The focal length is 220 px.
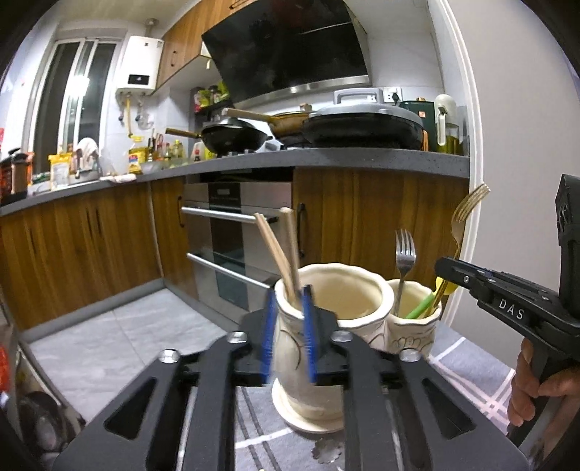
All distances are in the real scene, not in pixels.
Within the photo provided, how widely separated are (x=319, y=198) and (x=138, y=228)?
1.19m

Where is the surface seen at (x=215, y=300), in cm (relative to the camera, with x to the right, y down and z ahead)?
(-35.2, 28.7, 99.0)

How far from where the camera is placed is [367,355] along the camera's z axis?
6.5 centimetres

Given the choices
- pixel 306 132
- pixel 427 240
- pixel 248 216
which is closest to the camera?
pixel 427 240

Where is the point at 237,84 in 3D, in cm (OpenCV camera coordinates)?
(-33.3, -98.1, 113.4)

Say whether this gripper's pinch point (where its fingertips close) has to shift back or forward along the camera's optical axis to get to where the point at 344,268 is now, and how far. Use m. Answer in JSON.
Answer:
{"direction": "forward", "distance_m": 0.056}

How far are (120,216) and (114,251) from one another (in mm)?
215

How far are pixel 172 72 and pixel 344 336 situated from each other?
1874 millimetres

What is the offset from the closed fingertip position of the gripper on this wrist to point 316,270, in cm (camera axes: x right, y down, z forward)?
(2.2, -0.9, 5.7)

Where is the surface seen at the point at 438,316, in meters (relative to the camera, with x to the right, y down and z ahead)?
(0.137, 0.071, 0.164)

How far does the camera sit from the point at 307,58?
844 mm

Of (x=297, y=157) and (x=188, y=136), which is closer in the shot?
(x=297, y=157)

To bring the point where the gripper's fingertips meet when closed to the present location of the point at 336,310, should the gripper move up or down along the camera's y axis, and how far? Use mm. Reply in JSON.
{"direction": "down", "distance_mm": 30}

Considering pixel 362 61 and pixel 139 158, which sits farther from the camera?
pixel 139 158

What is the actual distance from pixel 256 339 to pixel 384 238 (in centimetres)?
46.7

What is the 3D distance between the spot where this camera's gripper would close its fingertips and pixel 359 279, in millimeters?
75

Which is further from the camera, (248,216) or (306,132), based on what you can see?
(248,216)

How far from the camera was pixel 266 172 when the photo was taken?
699 mm

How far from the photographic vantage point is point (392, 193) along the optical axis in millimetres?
447

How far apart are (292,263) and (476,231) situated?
0.33 meters

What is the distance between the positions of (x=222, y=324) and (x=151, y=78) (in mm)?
1942

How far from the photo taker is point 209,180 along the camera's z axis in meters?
0.85

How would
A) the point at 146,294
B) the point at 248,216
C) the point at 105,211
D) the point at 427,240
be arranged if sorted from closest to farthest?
the point at 427,240, the point at 248,216, the point at 105,211, the point at 146,294

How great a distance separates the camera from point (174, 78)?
1.19m

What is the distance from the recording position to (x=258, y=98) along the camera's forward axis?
3.817 ft

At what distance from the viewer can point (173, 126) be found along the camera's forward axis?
4.848 feet

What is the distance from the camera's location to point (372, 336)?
0.13 meters
